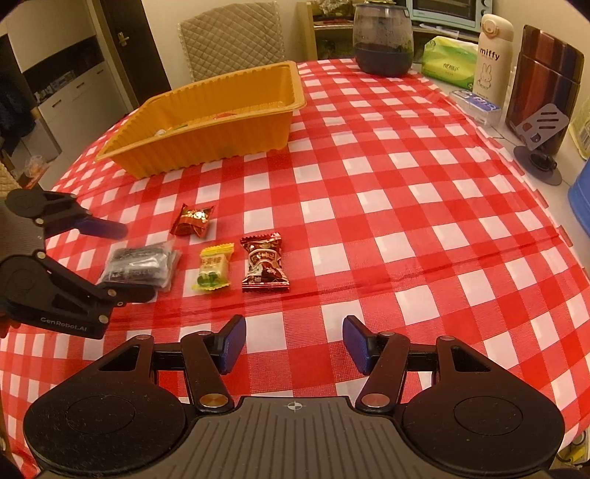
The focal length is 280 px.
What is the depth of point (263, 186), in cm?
28.1
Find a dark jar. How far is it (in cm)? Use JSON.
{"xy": [381, 37], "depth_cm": 38.2}
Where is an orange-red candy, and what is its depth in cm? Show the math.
Pixel: (192, 220)
Opposite edges: (190, 235), (192, 207)
Apparent size = √((192 - 190)² + (235 - 207)²) = 28 px
True size ≈ 2.6 cm
Depth = focal length × true size / apparent size = 280 × 2.6 / 28 = 26.0 cm
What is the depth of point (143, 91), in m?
2.460
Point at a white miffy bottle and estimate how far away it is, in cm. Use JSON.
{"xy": [492, 59], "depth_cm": 28.1}
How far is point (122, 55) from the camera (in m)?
2.016
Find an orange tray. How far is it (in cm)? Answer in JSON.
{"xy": [221, 136], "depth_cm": 28.2}
